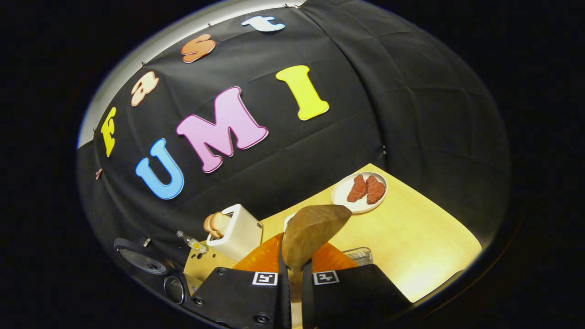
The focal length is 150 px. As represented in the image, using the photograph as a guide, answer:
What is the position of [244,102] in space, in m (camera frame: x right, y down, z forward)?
(-0.206, -0.315, 0.531)

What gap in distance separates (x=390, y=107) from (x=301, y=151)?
0.569m

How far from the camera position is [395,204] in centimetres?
35.5

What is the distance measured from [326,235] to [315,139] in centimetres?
62.5

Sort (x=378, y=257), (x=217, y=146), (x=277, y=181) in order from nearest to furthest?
(x=378, y=257), (x=217, y=146), (x=277, y=181)

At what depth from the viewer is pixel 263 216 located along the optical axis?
28.31 inches

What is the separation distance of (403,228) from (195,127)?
2.756 feet

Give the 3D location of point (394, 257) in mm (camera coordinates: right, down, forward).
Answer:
(241, 241, 217)

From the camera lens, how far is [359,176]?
54.2 cm

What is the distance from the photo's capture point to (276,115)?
1.927 feet

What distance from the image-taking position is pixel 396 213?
325 mm

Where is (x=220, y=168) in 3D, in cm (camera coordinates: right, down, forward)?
(-32.2, 0.1, 58.9)

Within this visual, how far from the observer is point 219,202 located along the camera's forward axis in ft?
2.074

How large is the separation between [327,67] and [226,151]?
26.78 inches

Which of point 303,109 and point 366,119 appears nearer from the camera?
point 303,109

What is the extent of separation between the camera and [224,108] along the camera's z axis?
1.687ft

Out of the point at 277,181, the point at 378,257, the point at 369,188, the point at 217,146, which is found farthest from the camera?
the point at 277,181

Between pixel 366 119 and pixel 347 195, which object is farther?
pixel 366 119

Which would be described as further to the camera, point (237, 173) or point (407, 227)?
point (237, 173)

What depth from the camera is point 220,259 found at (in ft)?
1.500

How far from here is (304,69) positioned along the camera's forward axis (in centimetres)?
54.5

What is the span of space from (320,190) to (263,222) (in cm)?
34.9

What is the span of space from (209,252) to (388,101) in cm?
128.2
